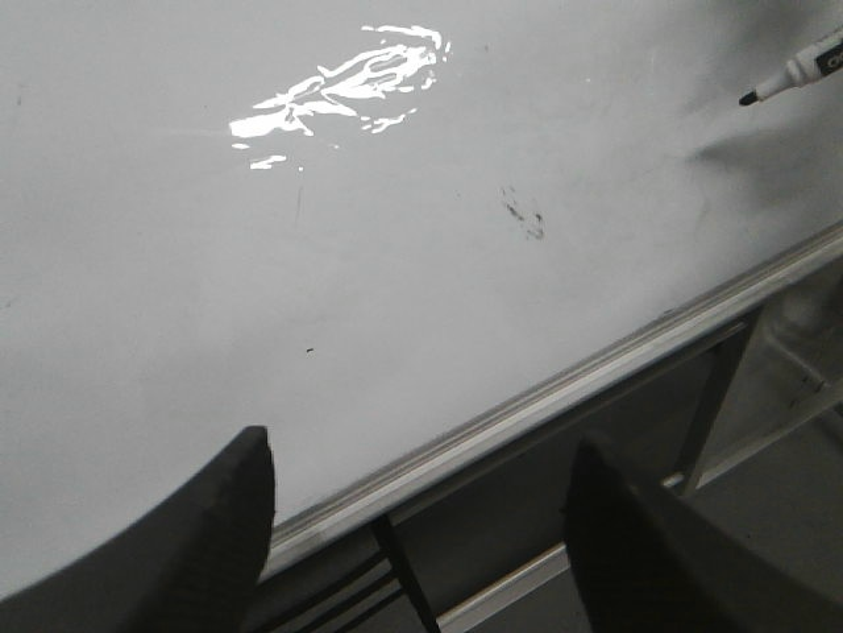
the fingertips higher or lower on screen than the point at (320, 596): Higher.
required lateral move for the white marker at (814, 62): Right.
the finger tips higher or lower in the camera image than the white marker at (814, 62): Lower.
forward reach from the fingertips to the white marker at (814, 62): 7 in.
